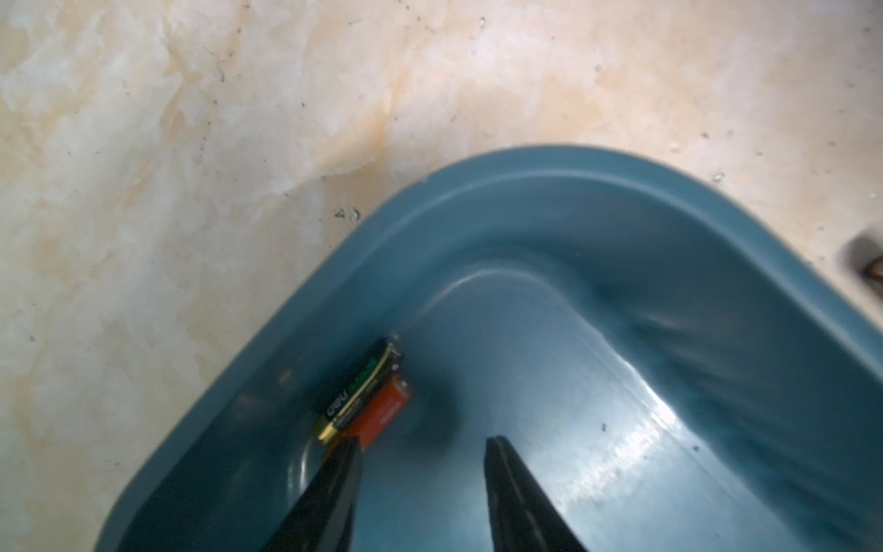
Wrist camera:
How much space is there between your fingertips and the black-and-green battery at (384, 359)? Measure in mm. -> About 33 mm straight-line.
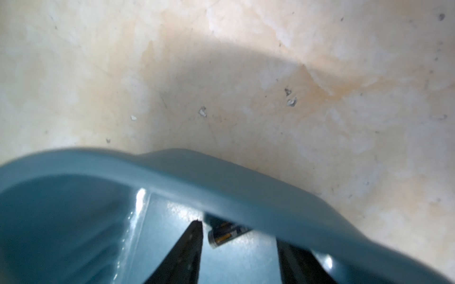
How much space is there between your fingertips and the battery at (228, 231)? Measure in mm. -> About 10 mm straight-line.
